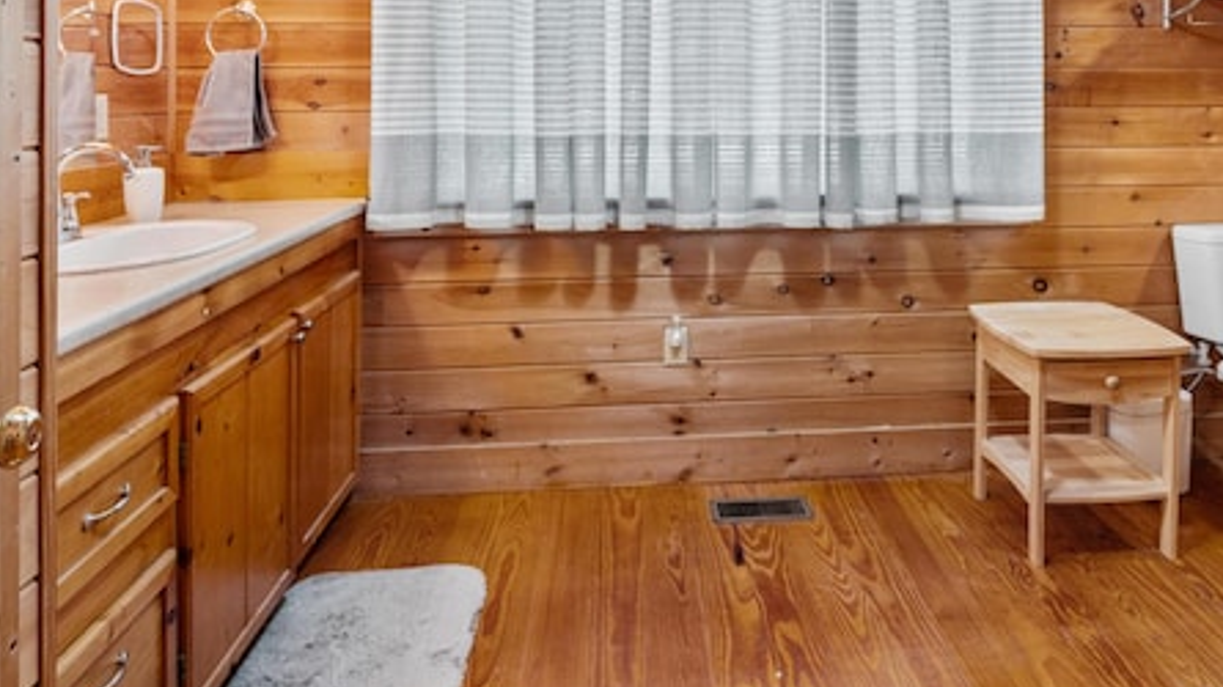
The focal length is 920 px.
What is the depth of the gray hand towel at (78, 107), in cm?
216.8
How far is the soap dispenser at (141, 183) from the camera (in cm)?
229.9
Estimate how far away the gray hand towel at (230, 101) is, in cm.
260.7
